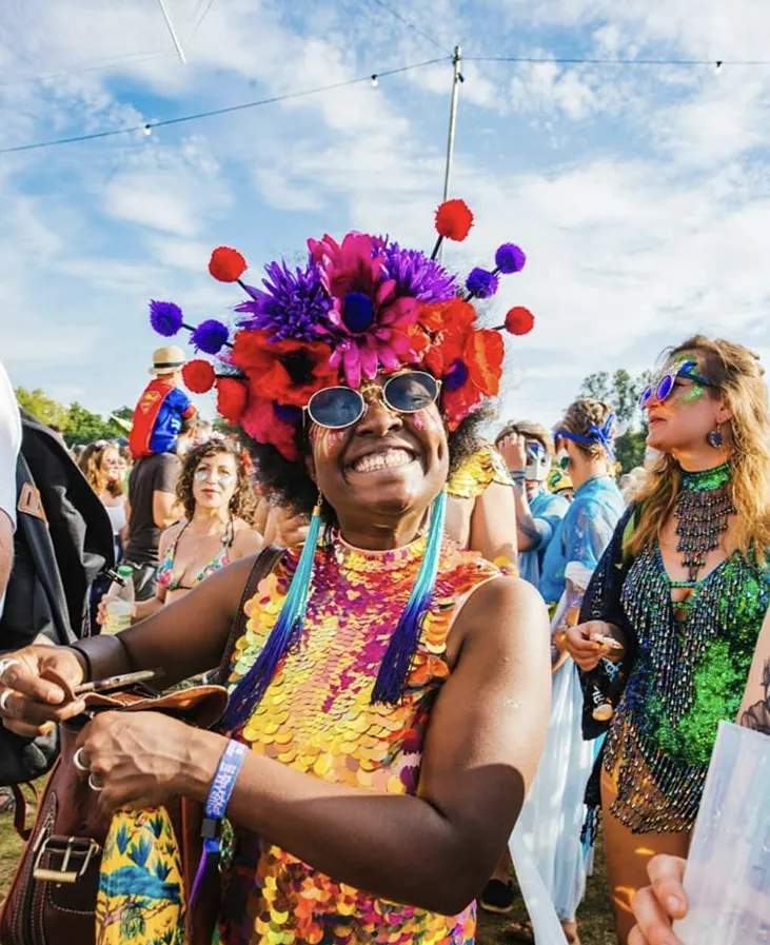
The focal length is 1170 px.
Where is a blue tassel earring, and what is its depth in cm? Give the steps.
Position in the image: (277, 634)
Edges: (231, 729), (321, 495)
Apparent size = √((321 − 231)² + (729 − 495)²) = 251 px
Actual size ≈ 23.8 cm
Depth = focal length × actual size / apparent size = 1170 × 23.8 / 251 = 110.9 cm
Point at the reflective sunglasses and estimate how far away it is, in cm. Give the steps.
Position in the image: (355, 402)
Edges: (307, 413), (440, 385)
Apparent size = √((440 − 307)² + (413 − 385)²) = 136 px
Actual size ≈ 13.4 cm
Depth = focal length × actual size / apparent size = 1170 × 13.4 / 136 = 115.3 cm
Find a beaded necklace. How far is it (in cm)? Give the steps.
Position in the image: (699, 526)
Edges: (678, 621), (712, 469)
Apparent size = √((712 − 678)² + (621 − 469)²) = 156 px
Actual size ≈ 21.5 cm
Depth = focal length × actual size / apparent size = 1170 × 21.5 / 156 = 161.2 cm
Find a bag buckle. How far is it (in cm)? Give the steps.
Position in the image: (67, 860)
Edges: (32, 873), (98, 844)
Apparent size = √((98 − 32)² + (873 − 844)²) = 72 px
Actual size ≈ 6.1 cm
Depth = focal length × actual size / apparent size = 1170 × 6.1 / 72 = 99.1 cm
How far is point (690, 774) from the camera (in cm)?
147.1
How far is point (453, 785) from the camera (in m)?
0.937
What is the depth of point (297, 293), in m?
1.168
